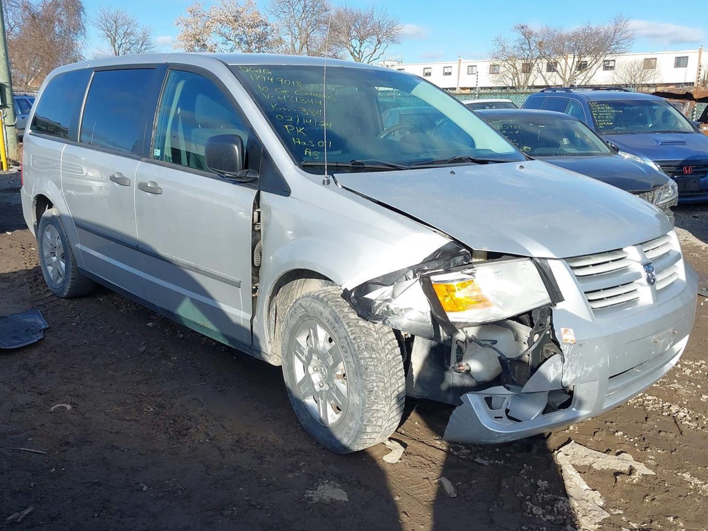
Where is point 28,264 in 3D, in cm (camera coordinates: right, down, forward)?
(-344, -2, 675)

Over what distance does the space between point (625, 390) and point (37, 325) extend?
417 cm

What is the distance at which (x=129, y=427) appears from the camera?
11.5ft

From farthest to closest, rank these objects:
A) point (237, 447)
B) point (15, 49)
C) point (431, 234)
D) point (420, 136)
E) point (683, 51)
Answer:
point (683, 51) > point (15, 49) > point (420, 136) > point (237, 447) > point (431, 234)

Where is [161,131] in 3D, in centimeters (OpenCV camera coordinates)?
(-123, -85, 407)

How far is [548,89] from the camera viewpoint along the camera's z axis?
46.7 ft

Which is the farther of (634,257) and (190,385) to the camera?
(190,385)

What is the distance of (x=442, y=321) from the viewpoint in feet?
8.72

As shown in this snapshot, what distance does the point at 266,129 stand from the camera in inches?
134

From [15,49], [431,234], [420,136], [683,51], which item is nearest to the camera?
[431,234]

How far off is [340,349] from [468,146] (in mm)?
1691

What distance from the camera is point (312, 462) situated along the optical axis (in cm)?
316

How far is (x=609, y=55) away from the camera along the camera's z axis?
141ft

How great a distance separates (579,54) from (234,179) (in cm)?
4370

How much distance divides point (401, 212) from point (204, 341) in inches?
93.4

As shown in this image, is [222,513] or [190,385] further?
[190,385]

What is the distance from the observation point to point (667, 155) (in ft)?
30.5

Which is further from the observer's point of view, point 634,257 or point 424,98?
point 424,98

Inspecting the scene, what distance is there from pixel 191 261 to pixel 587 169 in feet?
15.8

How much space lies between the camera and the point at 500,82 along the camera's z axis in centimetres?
4907

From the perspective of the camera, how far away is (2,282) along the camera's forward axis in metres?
6.06

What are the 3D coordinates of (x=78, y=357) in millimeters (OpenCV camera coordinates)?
(-1894, 636, 4406)

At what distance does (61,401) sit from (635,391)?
3140 mm
